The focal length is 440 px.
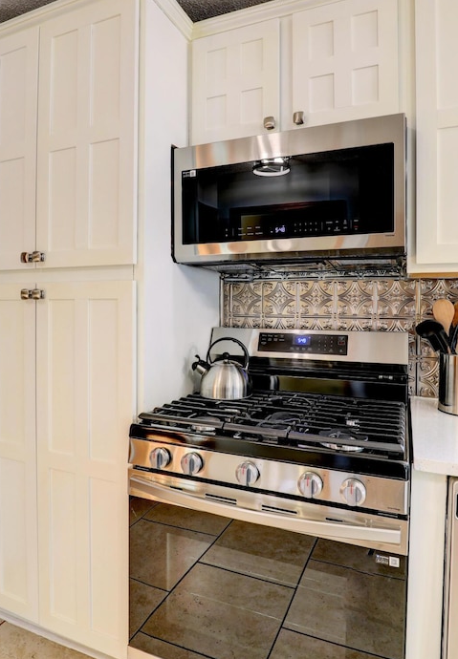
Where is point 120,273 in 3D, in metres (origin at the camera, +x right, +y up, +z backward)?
(-0.36, 0.19, -1.46)

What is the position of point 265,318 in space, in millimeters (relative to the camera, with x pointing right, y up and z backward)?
(159, 49, -1932)

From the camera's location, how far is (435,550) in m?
1.13

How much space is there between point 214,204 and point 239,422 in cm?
75

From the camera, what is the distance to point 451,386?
1519 millimetres

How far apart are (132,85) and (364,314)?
1.18 meters

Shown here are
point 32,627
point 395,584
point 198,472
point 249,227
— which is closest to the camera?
point 395,584

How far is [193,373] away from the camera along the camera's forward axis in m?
1.75

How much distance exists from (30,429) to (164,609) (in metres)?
0.78

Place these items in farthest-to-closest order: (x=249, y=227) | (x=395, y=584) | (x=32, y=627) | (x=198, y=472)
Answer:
(x=32, y=627) → (x=249, y=227) → (x=198, y=472) → (x=395, y=584)

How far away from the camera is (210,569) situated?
1.24 meters

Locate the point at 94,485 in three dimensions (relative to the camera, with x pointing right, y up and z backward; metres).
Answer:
(-0.46, -0.53, -1.50)

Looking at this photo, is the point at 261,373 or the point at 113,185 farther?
the point at 261,373

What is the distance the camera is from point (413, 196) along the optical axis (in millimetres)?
1413

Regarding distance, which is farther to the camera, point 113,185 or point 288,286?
point 288,286

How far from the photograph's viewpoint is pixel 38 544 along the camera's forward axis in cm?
164

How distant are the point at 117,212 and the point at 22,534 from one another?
1.25 metres

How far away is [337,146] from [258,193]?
286 mm

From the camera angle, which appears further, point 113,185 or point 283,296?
point 283,296

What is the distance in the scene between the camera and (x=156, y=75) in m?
1.46

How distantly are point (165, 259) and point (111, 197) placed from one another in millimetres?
269

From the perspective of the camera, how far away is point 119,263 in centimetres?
143

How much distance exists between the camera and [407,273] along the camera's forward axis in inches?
57.6
